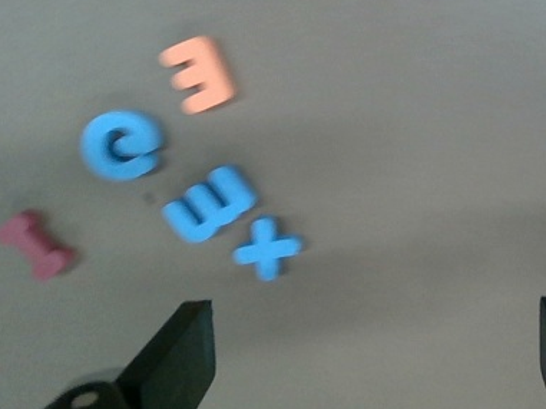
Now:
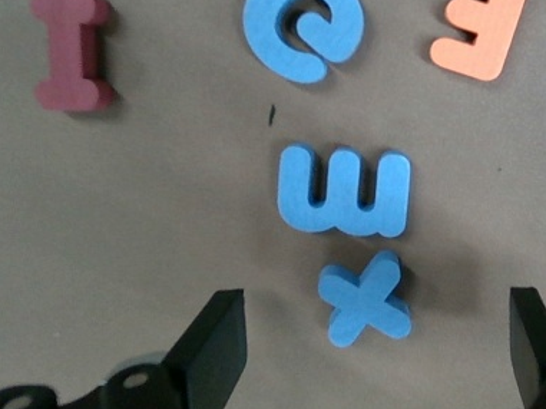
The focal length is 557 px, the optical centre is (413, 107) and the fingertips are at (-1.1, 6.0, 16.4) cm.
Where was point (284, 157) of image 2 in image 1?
[164, 213]
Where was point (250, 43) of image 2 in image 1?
[104, 176]
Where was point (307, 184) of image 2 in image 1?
[187, 216]
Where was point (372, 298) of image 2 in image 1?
[268, 244]
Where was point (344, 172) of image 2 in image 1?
[200, 197]
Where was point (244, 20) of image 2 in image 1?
[92, 168]
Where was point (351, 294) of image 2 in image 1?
[256, 250]
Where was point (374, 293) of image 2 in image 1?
[266, 240]
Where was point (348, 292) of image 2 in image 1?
[253, 250]
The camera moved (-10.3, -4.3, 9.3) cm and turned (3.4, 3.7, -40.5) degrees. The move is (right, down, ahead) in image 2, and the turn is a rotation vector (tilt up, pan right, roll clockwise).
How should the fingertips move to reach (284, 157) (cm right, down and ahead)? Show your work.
In image 1: (164, 213)
Lens distortion: small
Without the rotation = (164, 213) rotated by (-3.4, -3.7, 40.5) degrees = (100, 41)
Parallax in x = 100 - 284 = -184 px
Pixels from centre = 100 - 413 = -313 px
Depth = (focal length × move right - pixels from centre × move ahead) / parallax = (557 × (-10.3) - (-313) × 9.3) / (-184) = (-5737.1 - (-2910.9)) / (-184) = -2826.2 / (-184) = 15.4 cm
Right of the camera = (x - centre x) × depth / focal length = (284 - 413) × 15.4 / 557 = -3.6 cm
Down from the camera = (y - centre y) × depth / focal length = (157 - 107) × 15.4 / 557 = 1.4 cm
From the fingertips = (right, down, depth) - fingertips = (-3.6, 1.4, 15.4) - (-1.1, 6.0, 16.4) = (-2.5, -4.6, -1.0) cm
Would closing now pinch that exact spot? no
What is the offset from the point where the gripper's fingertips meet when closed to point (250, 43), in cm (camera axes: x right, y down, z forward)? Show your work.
In image 1: (104, 176)
Lens distortion: small
Without the rotation = (104, 176) rotated by (-3.4, -3.7, 40.5) degrees = (78, -28)
Parallax in x = 78 - 250 = -172 px
Pixels from centre = 78 - 413 = -335 px
Depth = (focal length × move right - pixels from centre × move ahead) / parallax = (557 × (-10.3) - (-335) × 9.3) / (-172) = (-5737.1 - (-3115.5)) / (-172) = -2621.6 / (-172) = 15.2 cm
Right of the camera = (x - centre x) × depth / focal length = (250 - 413) × 15.2 / 557 = -4.4 cm
Down from the camera = (y - centre y) × depth / focal length = (43 - 107) × 15.2 / 557 = -1.7 cm
From the fingertips = (right, down, depth) - fingertips = (-4.4, -1.7, 15.2) - (-1.1, 6.0, 16.4) = (-3.3, -7.7, -1.2) cm
Would closing now pinch that exact spot? no
